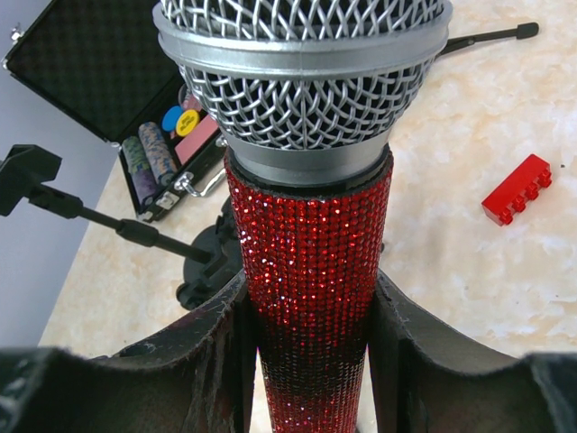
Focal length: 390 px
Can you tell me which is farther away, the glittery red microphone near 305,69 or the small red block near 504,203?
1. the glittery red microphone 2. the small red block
2

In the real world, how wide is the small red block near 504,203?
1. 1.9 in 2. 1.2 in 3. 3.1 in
2

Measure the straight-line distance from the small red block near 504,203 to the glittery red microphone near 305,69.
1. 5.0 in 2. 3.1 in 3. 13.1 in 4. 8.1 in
3

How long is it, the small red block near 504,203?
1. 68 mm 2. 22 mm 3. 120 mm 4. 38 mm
1

